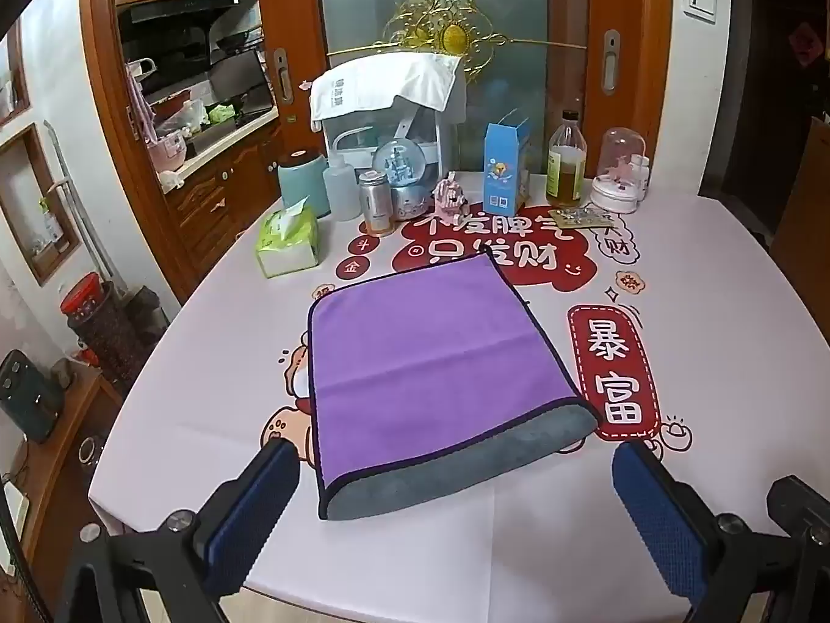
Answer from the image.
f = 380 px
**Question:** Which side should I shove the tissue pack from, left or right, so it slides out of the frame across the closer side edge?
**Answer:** right

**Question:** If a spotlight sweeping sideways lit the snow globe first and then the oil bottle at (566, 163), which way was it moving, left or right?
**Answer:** right

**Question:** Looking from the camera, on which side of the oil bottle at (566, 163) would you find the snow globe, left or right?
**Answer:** left

